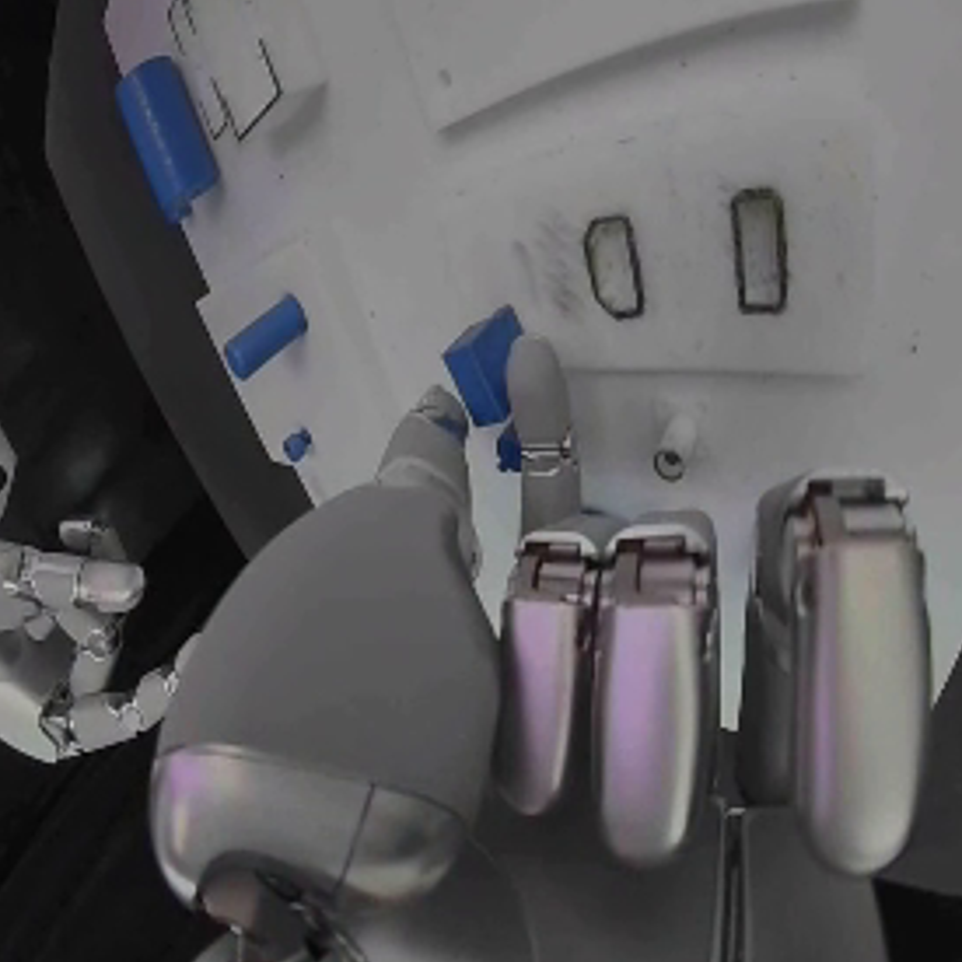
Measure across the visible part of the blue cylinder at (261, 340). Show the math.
Actual size: about 3.7 cm
Edges: (231, 365), (302, 308)
Size in pixels = sqrt((302 - 231)^2 + (365 - 308)^2) = 91 px
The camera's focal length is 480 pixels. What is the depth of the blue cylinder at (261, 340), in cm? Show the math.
Depth = focal length * actual size / size in pixels = 480 * 3.7 / 91 = 19.5 cm
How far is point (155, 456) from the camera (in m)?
0.977
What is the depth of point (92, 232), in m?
0.403
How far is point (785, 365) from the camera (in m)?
0.101
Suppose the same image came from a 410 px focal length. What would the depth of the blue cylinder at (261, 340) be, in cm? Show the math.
Depth = focal length * actual size / size in pixels = 410 * 3.7 / 91 = 16.7 cm
